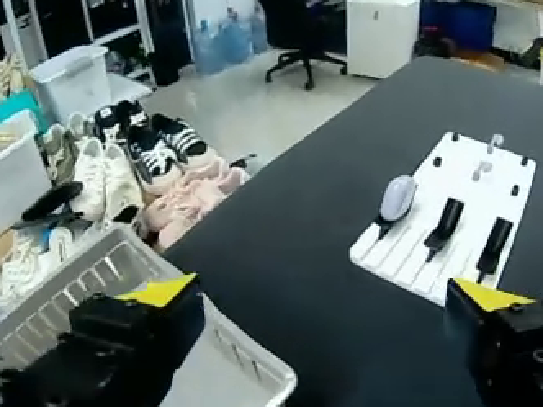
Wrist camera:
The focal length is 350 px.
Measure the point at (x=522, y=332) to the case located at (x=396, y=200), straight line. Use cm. 29.8 cm
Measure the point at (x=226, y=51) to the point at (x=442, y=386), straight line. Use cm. 312.6 cm
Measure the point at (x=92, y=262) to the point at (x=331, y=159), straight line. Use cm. 35.5 cm
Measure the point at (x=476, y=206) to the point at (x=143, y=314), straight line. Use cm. 40.7 cm
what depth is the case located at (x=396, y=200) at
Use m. 0.345 m
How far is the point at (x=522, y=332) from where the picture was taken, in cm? 5.8 cm
